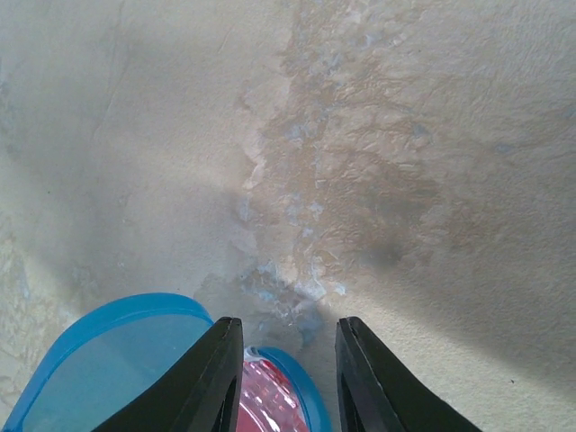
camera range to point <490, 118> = 0.110 meters
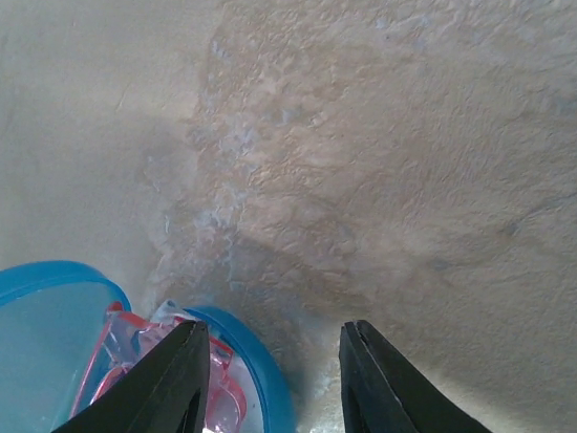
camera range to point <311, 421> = 0.122 meters
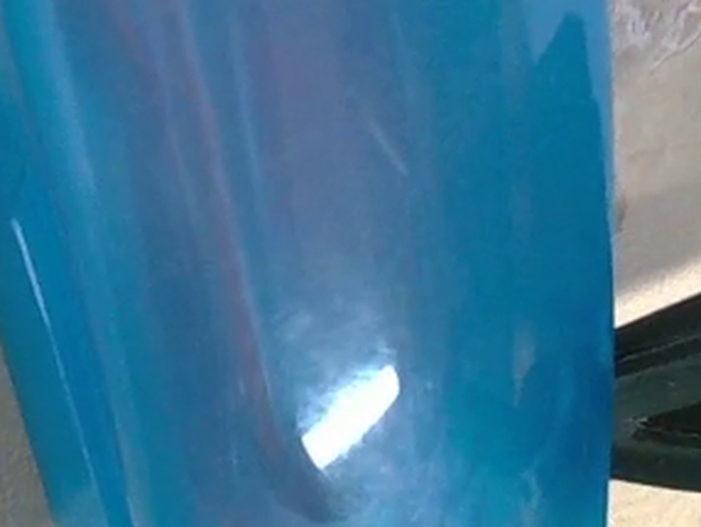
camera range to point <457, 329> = 0.108 meters
